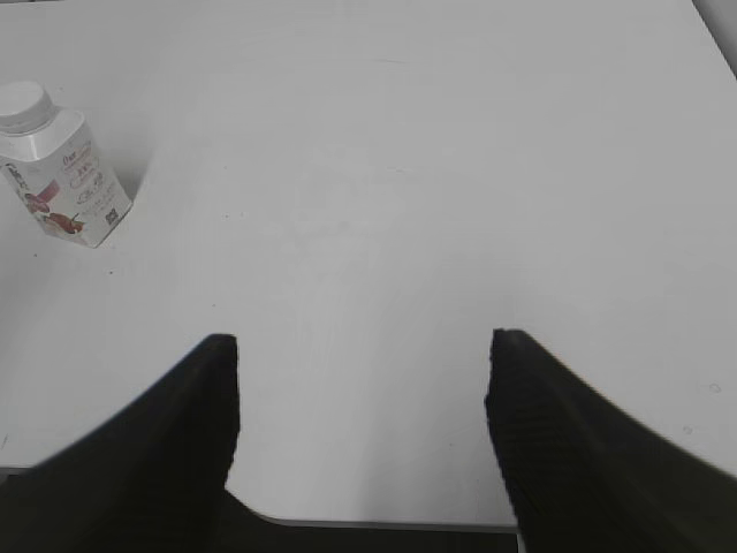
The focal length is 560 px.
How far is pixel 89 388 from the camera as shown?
36.4cm

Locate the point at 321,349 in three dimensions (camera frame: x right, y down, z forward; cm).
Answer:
(-3.3, 6.3, 37.7)

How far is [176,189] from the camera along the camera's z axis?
18.21 inches

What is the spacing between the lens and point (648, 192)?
1.465 feet

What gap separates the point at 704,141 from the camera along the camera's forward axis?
0.48 m

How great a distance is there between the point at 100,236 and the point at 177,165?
8.7cm

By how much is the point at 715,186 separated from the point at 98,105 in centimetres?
53.4

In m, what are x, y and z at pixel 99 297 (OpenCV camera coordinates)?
(-0.193, 0.030, 0.405)

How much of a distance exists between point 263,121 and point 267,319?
20.2 centimetres

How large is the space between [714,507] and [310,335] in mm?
331

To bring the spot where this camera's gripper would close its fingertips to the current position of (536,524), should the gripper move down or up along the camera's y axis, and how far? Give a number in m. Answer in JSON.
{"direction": "down", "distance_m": 0.020}

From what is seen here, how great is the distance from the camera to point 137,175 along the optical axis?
0.47 meters

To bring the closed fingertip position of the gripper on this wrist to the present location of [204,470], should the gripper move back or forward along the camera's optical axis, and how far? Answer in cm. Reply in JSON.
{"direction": "back", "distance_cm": 2.3}

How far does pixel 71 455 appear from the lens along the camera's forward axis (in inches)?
2.97

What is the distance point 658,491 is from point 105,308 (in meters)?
0.40

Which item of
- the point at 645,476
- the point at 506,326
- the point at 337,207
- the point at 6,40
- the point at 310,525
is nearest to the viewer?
the point at 645,476

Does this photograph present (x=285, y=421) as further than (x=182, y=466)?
Yes

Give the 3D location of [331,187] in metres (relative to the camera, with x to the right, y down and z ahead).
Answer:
(-0.033, -0.056, 0.460)

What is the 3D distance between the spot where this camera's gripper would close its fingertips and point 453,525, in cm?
23.2

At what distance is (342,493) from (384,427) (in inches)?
1.75

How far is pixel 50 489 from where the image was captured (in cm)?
6.8

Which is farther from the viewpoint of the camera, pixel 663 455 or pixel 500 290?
pixel 500 290

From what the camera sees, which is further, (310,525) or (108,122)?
(108,122)

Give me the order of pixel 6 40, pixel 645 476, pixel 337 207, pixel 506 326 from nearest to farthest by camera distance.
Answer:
1. pixel 645 476
2. pixel 506 326
3. pixel 337 207
4. pixel 6 40

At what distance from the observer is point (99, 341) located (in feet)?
1.26

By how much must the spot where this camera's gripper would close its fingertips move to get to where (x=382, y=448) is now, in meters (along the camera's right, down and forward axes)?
(0.008, 0.090, 0.216)

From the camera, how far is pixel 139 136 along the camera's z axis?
0.50 m
